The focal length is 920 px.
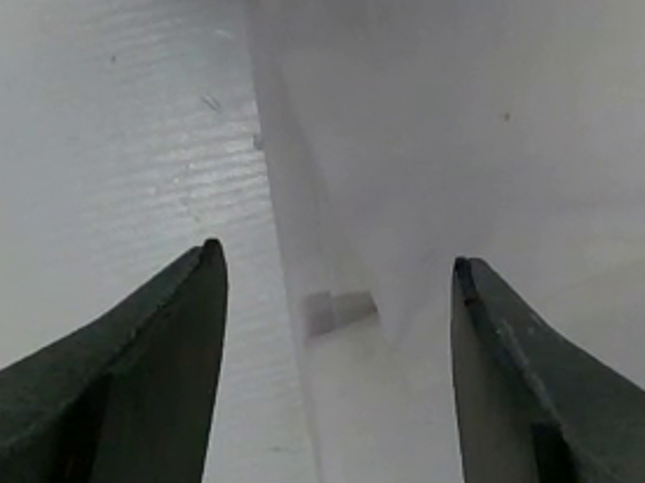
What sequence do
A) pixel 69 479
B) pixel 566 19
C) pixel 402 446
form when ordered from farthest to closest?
1. pixel 402 446
2. pixel 566 19
3. pixel 69 479

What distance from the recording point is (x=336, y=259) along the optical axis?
0.842ft

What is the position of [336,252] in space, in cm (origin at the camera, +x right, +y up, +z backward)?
(0.4, -0.3, -25.6)

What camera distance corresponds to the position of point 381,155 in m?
0.243

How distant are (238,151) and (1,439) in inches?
6.74

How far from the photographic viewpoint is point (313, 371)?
27.3 cm

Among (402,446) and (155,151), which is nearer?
(155,151)

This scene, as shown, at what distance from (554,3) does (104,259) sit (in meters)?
0.138

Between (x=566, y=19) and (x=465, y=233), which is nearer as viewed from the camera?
(x=566, y=19)

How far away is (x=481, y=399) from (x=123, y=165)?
6.15 inches

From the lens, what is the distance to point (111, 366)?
0.096 m

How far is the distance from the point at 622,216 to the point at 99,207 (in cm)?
14.3

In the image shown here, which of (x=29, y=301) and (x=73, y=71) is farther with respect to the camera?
(x=29, y=301)

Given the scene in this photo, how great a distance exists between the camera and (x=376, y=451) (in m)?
0.287

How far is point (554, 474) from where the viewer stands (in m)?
0.070

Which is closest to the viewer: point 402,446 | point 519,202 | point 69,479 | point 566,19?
point 69,479

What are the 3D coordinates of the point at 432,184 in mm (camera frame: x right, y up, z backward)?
(30, 16, -247)

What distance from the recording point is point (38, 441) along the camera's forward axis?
0.075 metres

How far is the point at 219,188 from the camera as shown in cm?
24.7

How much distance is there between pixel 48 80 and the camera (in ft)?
0.760

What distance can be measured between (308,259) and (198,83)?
0.189 feet

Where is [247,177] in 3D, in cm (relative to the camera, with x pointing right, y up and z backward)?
(-2.0, 1.7, -24.6)

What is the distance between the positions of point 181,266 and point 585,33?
5.45 inches
